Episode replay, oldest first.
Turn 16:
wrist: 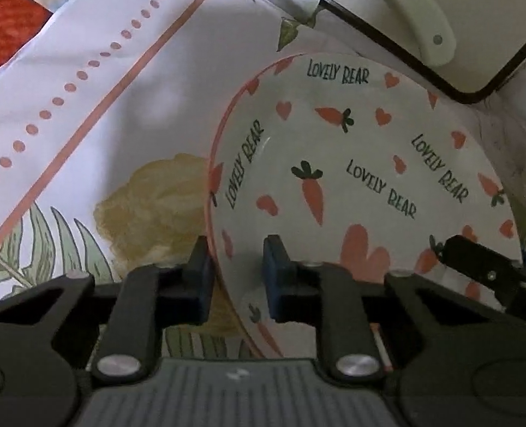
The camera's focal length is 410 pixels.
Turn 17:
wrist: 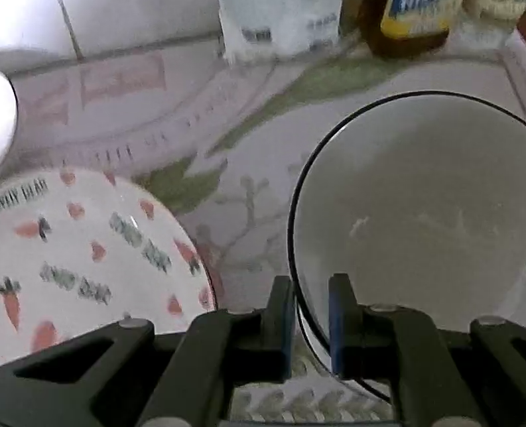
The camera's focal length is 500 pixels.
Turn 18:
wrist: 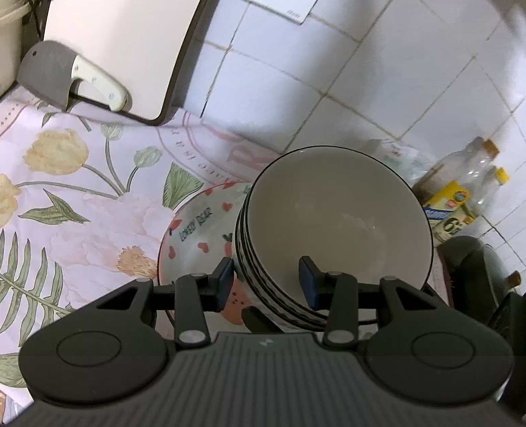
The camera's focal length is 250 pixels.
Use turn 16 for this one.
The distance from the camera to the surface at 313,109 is 214 millimeters.
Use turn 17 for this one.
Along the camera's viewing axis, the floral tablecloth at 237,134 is 375 millimeters out.
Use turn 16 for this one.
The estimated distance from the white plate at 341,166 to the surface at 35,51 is 173 millimeters.
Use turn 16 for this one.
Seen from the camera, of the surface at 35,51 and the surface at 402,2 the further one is the surface at 402,2.
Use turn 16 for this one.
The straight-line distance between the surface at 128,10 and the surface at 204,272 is 169 millimeters.
